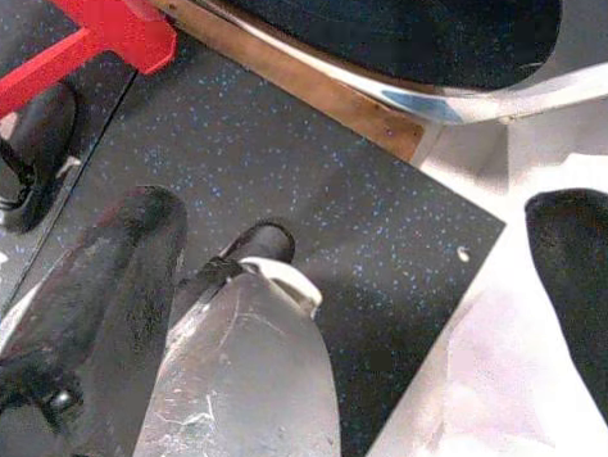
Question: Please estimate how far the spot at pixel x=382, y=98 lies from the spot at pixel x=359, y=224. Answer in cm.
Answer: 16.3

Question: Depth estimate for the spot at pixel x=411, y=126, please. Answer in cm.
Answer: 67.7

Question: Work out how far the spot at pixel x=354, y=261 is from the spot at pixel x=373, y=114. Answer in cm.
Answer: 20.0

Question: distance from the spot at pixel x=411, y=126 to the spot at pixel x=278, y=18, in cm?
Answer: 24.1

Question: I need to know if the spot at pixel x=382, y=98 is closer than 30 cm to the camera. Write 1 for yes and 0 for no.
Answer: 0

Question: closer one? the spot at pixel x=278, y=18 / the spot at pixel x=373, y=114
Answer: spot at pixel x=278, y=18

